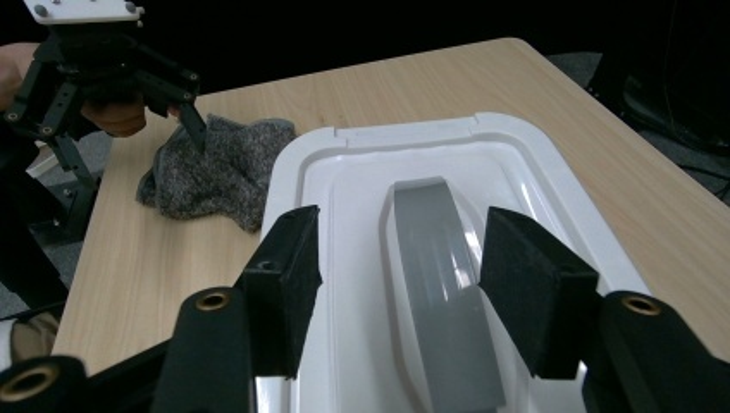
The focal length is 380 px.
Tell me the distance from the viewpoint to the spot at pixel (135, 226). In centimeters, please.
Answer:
about 37.4 cm
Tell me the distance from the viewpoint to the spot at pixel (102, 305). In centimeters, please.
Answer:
about 31.8 cm
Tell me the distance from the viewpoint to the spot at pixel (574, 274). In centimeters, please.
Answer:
about 6.8 cm
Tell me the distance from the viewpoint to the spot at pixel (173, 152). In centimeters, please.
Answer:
about 37.1 cm
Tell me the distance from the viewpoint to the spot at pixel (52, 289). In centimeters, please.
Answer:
about 54.4 cm
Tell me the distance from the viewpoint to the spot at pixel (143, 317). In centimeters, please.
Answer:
about 30.9 cm
